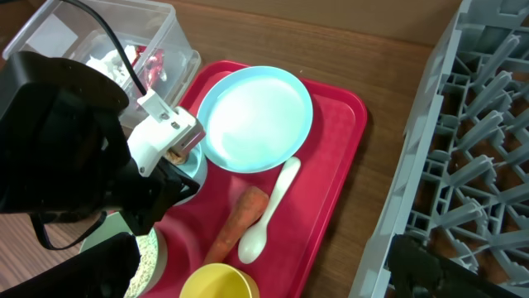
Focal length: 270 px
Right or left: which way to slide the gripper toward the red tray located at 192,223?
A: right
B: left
B
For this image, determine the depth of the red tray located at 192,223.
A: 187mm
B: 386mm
B
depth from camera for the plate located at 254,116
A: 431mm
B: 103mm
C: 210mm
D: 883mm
A
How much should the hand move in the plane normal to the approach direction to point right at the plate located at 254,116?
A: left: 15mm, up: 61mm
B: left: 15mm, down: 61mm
B
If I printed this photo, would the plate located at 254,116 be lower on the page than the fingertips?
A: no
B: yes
A
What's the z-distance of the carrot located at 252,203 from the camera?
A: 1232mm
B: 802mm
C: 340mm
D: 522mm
C
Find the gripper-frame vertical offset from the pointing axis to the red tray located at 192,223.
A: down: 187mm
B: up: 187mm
A
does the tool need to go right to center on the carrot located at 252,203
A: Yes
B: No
B
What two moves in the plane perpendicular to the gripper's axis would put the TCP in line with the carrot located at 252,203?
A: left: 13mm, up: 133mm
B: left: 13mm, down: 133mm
B
